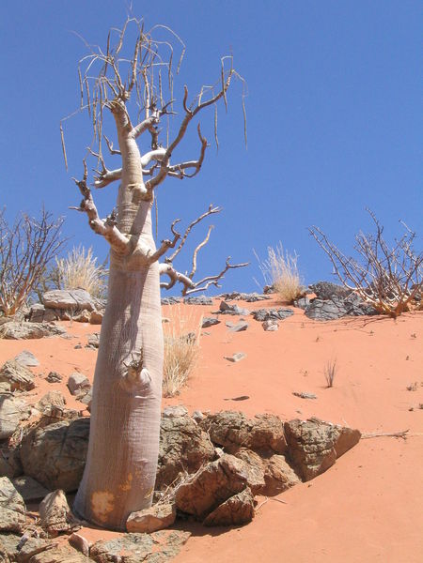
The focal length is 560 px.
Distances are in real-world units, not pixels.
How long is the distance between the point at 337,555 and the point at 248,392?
2372mm

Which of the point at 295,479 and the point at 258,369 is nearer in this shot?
the point at 295,479

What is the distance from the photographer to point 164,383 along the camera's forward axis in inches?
217

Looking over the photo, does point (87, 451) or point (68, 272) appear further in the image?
point (68, 272)

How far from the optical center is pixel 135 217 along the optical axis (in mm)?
4016

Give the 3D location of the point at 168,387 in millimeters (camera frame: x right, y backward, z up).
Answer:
(-413, -5426, -1020)

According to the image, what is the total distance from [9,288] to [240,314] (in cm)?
389

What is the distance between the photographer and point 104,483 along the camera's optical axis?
11.5 feet

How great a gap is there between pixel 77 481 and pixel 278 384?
8.60 feet

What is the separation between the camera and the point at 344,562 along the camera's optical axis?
10.2 ft

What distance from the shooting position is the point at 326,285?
34.9ft

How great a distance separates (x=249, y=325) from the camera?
9.08m

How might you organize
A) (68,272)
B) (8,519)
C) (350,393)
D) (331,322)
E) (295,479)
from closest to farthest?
(8,519) < (295,479) < (350,393) < (331,322) < (68,272)

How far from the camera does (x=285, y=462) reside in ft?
14.2

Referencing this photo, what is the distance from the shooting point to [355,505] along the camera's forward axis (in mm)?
3781

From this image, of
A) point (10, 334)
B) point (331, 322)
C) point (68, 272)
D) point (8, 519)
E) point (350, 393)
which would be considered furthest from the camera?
point (68, 272)

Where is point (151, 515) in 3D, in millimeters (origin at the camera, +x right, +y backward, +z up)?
(-375, -3533, -1473)

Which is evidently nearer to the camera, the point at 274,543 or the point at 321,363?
the point at 274,543

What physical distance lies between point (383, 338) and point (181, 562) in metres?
5.52

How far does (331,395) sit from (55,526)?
338 cm

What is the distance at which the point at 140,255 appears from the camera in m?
3.77

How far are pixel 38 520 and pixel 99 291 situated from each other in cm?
770

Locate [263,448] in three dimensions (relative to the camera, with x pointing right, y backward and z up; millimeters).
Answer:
(405, -4367, -1296)
